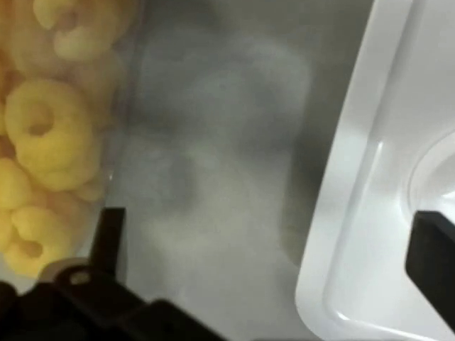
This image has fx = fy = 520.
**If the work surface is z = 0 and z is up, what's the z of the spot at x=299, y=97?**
0.0 in

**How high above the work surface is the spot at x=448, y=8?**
1.2 in

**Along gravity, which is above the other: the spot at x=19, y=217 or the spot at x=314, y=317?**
the spot at x=19, y=217

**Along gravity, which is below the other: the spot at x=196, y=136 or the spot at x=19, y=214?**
the spot at x=196, y=136

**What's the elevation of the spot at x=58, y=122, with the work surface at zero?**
1.9 in

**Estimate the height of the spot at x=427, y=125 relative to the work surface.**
1.2 in

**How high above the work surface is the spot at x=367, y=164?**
1.2 in

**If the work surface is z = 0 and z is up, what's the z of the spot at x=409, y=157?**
1.3 in

